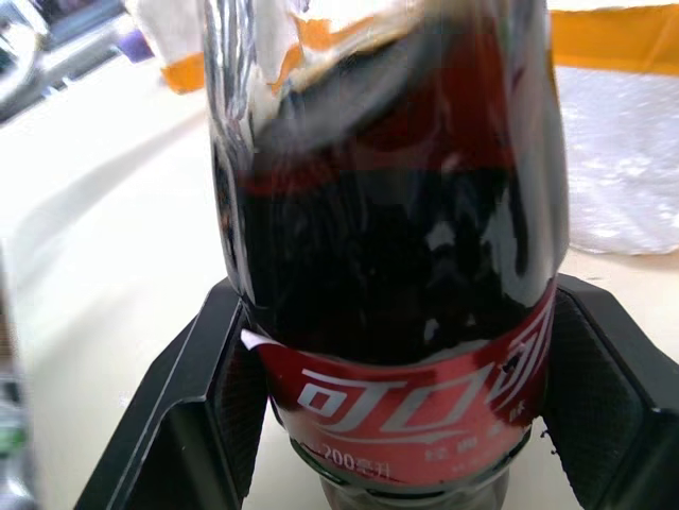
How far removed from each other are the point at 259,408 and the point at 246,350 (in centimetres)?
1.2

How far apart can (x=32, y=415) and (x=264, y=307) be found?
0.219 m

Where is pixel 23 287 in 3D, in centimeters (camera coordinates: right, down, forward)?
(-22.3, 2.4, 29.9)

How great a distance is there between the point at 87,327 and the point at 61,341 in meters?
0.017

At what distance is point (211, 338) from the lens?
6.5cm

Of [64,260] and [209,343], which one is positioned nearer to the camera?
[209,343]

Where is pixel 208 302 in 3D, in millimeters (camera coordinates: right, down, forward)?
(-22, 8, 72)

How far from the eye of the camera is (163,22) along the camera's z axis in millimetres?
412

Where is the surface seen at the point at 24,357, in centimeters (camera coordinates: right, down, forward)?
(-18.1, 6.1, 24.3)

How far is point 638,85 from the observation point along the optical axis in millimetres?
112

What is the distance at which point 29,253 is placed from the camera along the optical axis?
33.2 cm

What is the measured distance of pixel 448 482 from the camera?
6.4 cm

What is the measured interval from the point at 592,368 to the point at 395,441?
0.105ft

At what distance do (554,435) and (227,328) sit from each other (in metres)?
0.059

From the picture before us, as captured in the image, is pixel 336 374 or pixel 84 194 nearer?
pixel 336 374

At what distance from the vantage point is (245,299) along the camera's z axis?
6.4 centimetres

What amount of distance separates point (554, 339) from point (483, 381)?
23 millimetres

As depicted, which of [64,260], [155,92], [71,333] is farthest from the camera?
[155,92]

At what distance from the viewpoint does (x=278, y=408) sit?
0.232 ft

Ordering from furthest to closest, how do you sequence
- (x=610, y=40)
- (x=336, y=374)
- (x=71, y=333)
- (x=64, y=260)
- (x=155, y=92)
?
(x=155, y=92) > (x=64, y=260) > (x=71, y=333) > (x=610, y=40) > (x=336, y=374)

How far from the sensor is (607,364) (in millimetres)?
60

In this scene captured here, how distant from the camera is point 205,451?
0.196 feet

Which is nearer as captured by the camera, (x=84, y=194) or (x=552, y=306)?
(x=552, y=306)
